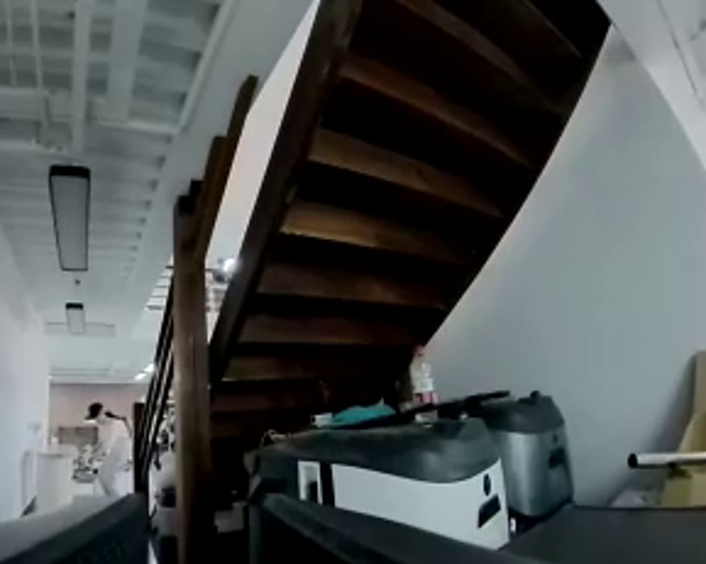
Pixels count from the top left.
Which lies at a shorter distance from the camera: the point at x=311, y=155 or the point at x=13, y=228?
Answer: the point at x=311, y=155
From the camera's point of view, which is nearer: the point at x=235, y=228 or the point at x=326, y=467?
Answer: the point at x=326, y=467
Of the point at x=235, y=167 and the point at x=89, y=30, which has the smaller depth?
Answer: the point at x=89, y=30
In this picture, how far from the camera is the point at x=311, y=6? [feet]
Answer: 3.7 ft
